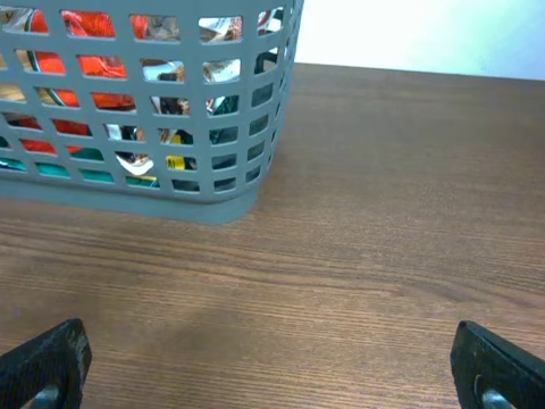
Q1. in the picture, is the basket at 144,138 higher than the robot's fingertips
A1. Yes

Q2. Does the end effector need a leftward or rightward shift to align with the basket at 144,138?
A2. Left

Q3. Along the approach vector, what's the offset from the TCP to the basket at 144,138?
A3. Approximately 16.9 cm

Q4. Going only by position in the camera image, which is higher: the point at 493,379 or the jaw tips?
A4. The jaw tips

